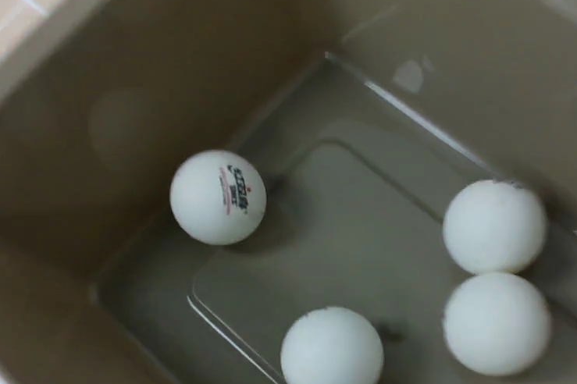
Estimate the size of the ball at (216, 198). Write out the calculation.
Physical size ≈ 3.9 cm
Opposite edges: (169, 198), (265, 198)
Size in pixels = 265 - 169 = 96 px
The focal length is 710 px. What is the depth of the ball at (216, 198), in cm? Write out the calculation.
Distance = focal length × physical size / size in pixels = 710 × 3.9 / 96 = 28.8 cm
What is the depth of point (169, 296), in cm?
31.6
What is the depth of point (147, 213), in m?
0.32
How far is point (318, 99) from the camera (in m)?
0.34
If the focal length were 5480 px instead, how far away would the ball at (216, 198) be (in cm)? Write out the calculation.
Distance = focal length × physical size / size in pixels = 5480 × 3.9 / 96 = 222.6 cm
